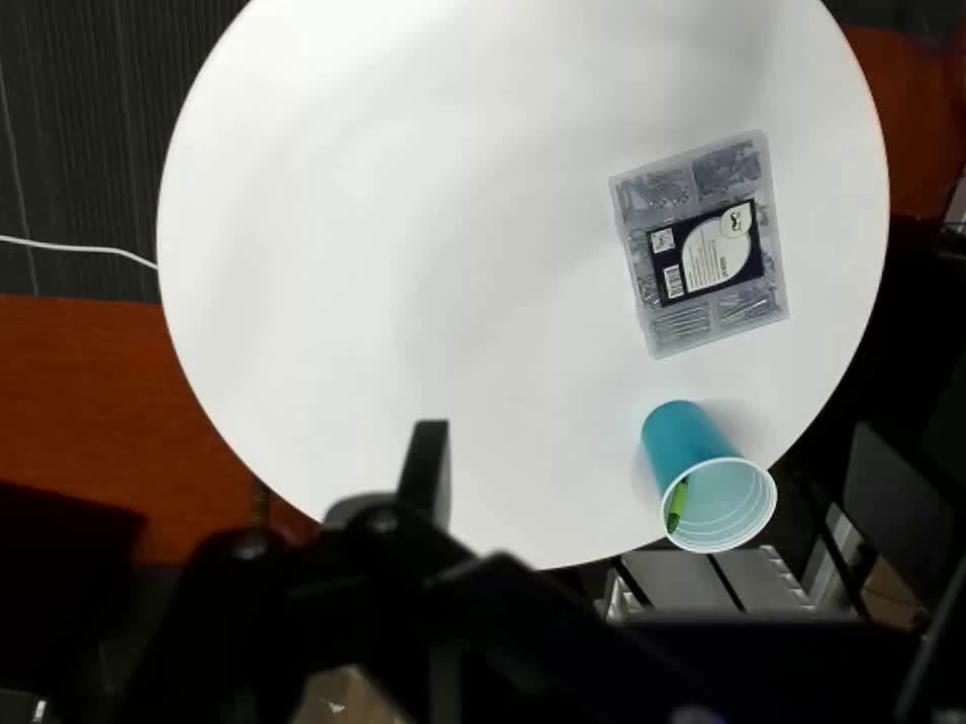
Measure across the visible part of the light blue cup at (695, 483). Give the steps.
Real size ≈ 12.6 cm
Opposite edges: (642, 432), (752, 538)
Apparent size = √((752 - 642)² + (538 - 432)²) = 153 px
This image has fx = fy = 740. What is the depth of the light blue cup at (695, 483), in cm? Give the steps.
Depth = focal length · real size / apparent size = 740 · 12.6 / 153 = 60.9 cm
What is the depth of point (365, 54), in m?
0.511
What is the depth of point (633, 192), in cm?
57.6
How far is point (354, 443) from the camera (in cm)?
66.8
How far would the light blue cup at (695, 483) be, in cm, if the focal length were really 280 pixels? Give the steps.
Depth = focal length · real size / apparent size = 280 · 12.6 / 153 = 23.1 cm
